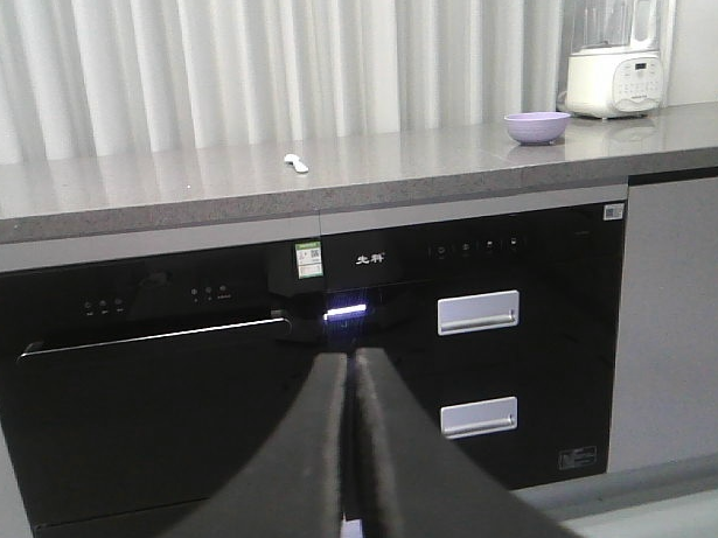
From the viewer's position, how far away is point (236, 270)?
39.35 inches

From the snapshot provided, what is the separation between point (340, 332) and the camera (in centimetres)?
107.6

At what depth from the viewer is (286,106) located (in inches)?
60.91

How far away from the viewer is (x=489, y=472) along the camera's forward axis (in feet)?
4.114

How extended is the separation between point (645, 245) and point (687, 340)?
250mm

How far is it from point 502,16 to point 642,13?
34.2 cm

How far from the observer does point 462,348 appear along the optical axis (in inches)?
44.82

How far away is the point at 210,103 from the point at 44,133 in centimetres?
42.5

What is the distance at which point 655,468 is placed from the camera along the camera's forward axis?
1338 millimetres

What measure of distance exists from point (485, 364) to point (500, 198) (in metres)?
0.336

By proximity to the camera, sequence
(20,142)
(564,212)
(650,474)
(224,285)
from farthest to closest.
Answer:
(20,142)
(650,474)
(564,212)
(224,285)

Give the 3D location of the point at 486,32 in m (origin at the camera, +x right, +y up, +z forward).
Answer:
(0.346, 0.646, 1.562)

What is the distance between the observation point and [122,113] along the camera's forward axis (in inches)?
59.26

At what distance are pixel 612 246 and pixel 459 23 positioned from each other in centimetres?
78.9

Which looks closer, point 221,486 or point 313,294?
point 313,294

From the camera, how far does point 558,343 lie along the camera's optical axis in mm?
1175

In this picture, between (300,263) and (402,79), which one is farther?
(402,79)

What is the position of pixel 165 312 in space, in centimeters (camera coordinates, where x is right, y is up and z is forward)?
(-33.5, -7.5, 100.0)

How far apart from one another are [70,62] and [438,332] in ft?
3.737

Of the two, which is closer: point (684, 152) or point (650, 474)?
point (684, 152)

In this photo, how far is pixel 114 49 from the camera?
1.455 m

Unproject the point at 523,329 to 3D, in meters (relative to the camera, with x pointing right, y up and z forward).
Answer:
(0.322, -0.118, 1.149)

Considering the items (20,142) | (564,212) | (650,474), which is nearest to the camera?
(564,212)
